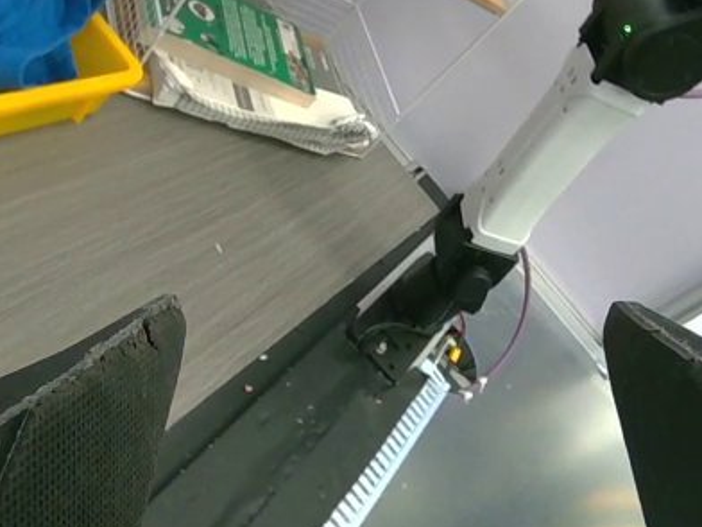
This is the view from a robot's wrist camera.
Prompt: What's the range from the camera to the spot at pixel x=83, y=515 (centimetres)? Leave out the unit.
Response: 10.5

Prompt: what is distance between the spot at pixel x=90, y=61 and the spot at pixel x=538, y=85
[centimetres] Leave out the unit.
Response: 54.8

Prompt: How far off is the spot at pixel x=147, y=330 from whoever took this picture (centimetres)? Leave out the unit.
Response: 12.9

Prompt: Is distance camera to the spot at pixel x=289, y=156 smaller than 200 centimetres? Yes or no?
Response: Yes.

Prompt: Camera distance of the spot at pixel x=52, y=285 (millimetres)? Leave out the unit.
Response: 516

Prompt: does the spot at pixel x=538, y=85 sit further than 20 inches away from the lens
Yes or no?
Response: Yes.

